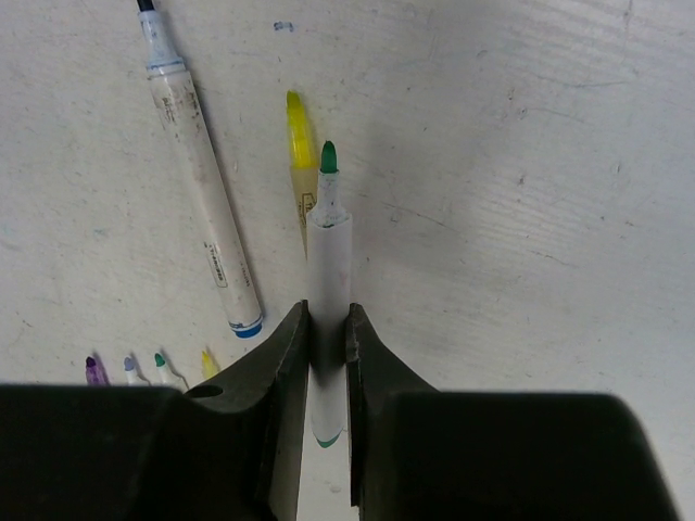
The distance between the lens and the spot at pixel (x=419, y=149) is 15.2 centimetres.
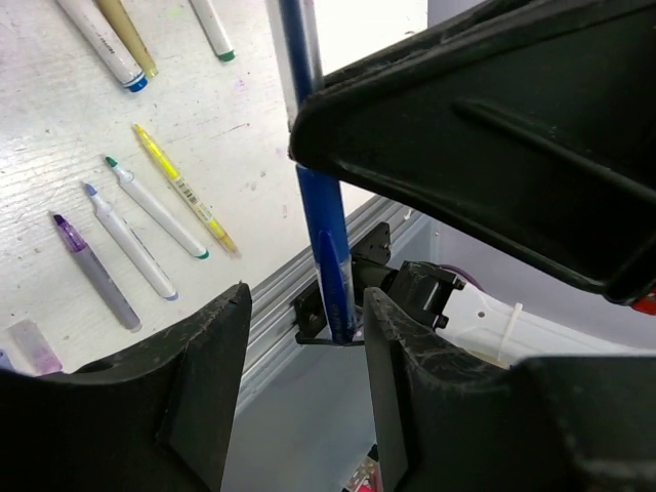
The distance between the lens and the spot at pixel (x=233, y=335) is 12.3 centimetres.
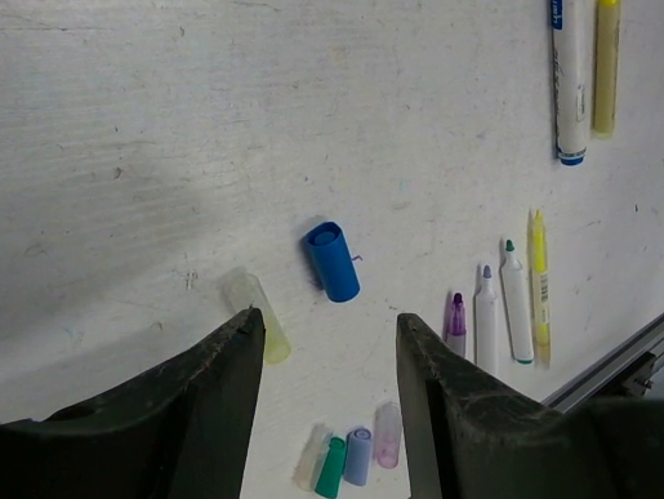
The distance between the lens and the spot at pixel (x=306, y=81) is 18.3 centimetres.
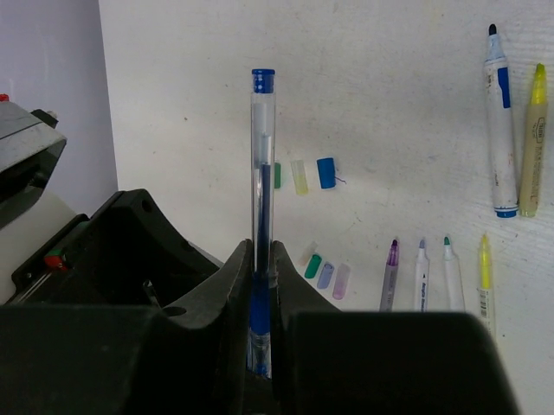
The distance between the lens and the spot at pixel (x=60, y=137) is 13.9 centimetres.
